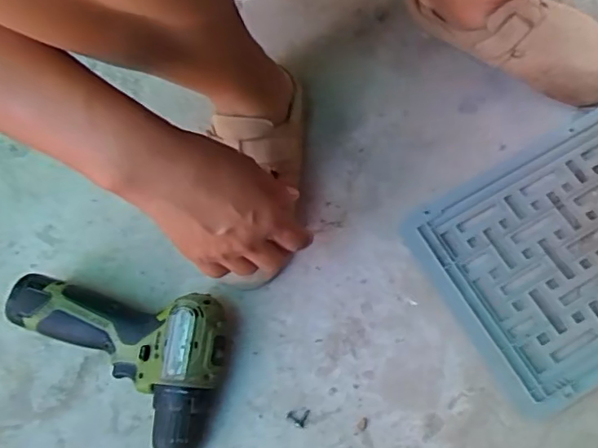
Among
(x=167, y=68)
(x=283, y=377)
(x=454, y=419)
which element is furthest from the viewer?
(x=283, y=377)

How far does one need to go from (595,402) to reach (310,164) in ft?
1.188

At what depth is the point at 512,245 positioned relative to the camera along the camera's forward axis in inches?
19.44

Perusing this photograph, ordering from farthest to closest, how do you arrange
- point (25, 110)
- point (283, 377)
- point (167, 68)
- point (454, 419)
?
point (283, 377) → point (454, 419) → point (167, 68) → point (25, 110)

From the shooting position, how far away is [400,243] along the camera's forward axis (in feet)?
1.699

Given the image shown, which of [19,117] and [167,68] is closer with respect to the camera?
[19,117]

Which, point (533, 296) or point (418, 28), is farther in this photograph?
point (418, 28)

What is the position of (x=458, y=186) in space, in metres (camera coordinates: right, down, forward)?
(0.164, -0.038, 0.535)

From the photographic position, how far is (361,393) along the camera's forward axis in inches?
18.32

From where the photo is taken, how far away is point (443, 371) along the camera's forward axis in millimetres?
459

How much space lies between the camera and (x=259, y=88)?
0.487 m

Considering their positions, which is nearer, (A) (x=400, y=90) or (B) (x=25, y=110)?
(B) (x=25, y=110)

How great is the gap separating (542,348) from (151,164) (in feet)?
1.146

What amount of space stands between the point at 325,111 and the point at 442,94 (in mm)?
131

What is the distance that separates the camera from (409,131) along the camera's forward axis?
577 millimetres

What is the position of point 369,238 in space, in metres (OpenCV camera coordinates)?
(0.071, 0.015, 0.529)

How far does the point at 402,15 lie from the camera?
63.3 cm

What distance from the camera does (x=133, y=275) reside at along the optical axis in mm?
561

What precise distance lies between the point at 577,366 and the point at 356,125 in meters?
0.335

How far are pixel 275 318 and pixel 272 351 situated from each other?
3.2 centimetres

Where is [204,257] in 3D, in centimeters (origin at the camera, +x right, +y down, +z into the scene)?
(-6.7, 2.6, 40.7)

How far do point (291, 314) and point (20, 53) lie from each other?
0.295 m

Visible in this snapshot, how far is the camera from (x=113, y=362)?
487mm
